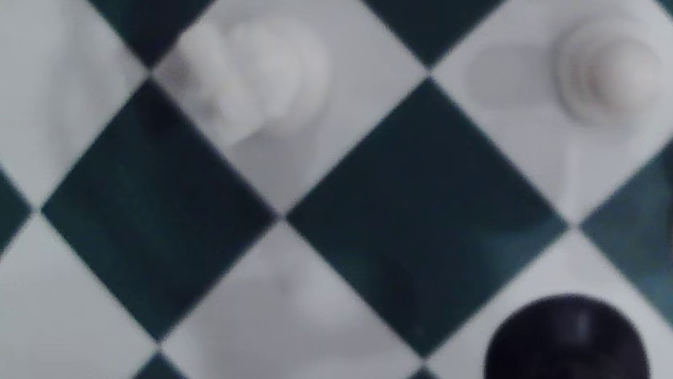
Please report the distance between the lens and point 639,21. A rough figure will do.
167 millimeters
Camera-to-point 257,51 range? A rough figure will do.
159 millimeters
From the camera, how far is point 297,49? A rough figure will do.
170 millimeters
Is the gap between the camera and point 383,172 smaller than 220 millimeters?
Yes
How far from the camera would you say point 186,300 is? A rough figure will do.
189 millimeters
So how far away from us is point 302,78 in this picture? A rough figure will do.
171 millimeters
